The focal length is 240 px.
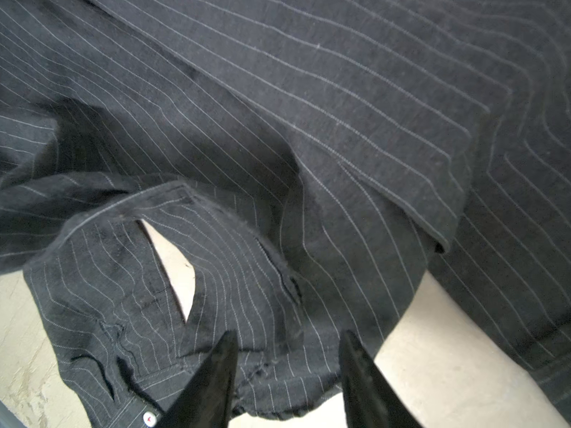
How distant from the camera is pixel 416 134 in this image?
10.2 centimetres

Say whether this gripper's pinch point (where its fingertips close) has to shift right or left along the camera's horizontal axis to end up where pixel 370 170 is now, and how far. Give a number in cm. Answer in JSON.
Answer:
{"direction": "right", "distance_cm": 3.8}

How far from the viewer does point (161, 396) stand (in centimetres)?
19.3

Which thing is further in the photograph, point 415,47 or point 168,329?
point 168,329

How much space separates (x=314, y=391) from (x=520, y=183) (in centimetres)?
15.7

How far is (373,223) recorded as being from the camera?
113 millimetres

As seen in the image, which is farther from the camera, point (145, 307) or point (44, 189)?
point (145, 307)

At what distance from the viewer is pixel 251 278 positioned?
5.64 inches

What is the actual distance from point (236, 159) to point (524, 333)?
201 millimetres

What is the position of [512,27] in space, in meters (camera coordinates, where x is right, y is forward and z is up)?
(0.095, 0.099, 0.073)

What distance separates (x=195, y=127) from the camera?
0.186 metres

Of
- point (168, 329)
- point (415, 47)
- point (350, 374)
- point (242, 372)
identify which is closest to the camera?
point (350, 374)

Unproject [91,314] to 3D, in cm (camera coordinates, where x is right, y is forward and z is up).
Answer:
(-16.4, 20.6, -8.0)

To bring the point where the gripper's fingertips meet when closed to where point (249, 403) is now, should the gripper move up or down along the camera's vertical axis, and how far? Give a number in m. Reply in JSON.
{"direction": "down", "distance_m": 0.065}

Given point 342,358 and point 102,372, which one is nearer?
point 342,358

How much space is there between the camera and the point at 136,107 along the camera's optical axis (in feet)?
0.657

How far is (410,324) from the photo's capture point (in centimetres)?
14.7

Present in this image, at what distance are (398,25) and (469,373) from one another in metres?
0.176

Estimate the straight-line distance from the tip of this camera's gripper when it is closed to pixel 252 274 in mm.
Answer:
54

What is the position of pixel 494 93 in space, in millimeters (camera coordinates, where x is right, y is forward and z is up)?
(85, 97, 46)

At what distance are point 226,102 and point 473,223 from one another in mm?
177

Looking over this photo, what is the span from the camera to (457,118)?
0.098 m

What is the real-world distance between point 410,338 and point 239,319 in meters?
0.106

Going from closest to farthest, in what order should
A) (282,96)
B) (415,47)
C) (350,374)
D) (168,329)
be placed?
(350,374)
(415,47)
(282,96)
(168,329)

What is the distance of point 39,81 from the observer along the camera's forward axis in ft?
0.695

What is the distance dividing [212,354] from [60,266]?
18.8 centimetres

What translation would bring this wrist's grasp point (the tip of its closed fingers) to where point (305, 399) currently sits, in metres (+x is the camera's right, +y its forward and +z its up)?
(0.012, 0.053, -0.056)
